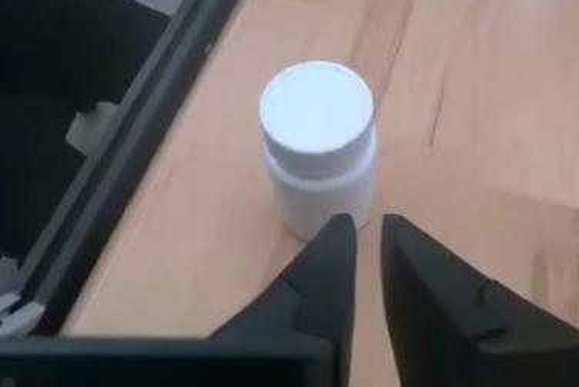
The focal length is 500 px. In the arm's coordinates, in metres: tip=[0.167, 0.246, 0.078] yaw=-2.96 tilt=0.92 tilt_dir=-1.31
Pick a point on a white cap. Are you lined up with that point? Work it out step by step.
White cap: at (314, 102)
Going straight down, the gripper lands at: (371, 343)
Offset right in the image: about -0.014 m
Offset up in the image: about 0.060 m
Image right, in the arm's axes = (cos(yaw), sin(yaw)) = (cos(-2.96), sin(-2.96)) = (-0.984, -0.181)
Image up, in the arm's axes = (-sin(yaw), cos(yaw)) = (0.181, -0.984)
Move = offset right * image right + offset up * image up = -0.014 * (-0.984, -0.181) + 0.060 * (0.181, -0.984) = (0.025, -0.057) m
Goal = tip + move = (0.167, 0.246) + (0.025, -0.057) = (0.192, 0.189) m
Distance to move = sqrt(0.025^2 + (-0.057)^2) = 0.062 m
Lined up (within 0.02 m)? 0.062 >= 0.02, so no
